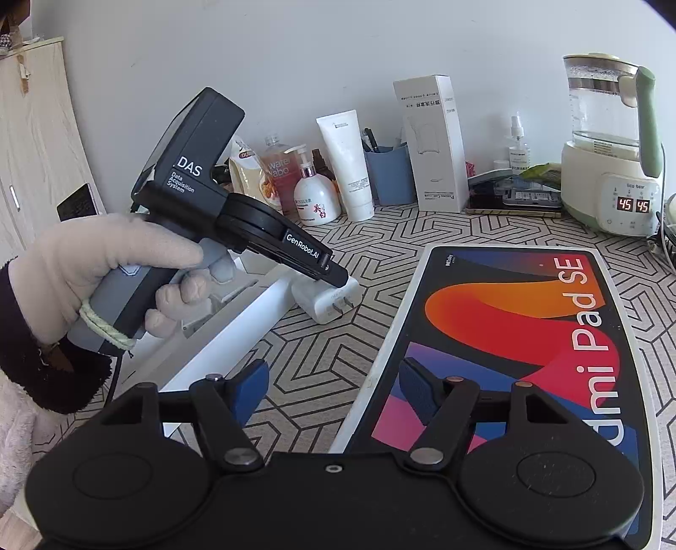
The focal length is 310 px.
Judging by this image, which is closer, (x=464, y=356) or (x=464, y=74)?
(x=464, y=356)

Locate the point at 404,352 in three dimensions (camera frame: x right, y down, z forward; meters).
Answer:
(0.045, 0.037, 0.195)

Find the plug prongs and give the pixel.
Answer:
[344, 305]

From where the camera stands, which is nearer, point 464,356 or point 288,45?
point 464,356

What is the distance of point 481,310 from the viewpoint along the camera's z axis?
206 millimetres

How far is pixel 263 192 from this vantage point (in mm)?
525

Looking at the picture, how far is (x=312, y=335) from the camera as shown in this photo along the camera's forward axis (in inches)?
11.91

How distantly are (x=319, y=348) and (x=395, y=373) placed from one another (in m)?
0.115

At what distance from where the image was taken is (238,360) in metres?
0.295

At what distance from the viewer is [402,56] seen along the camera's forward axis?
444mm

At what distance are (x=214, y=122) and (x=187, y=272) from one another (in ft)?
0.337

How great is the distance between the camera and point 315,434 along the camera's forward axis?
206 mm

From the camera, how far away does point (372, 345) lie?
0.887 feet

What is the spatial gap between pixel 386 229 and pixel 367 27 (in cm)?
40.1

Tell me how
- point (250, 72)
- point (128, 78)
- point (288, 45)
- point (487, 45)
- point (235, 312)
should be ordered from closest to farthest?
point (235, 312)
point (487, 45)
point (288, 45)
point (250, 72)
point (128, 78)

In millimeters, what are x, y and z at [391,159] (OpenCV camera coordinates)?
(100, -231, 502)

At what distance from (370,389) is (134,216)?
0.185 m

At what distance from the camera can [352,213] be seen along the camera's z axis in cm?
53.0
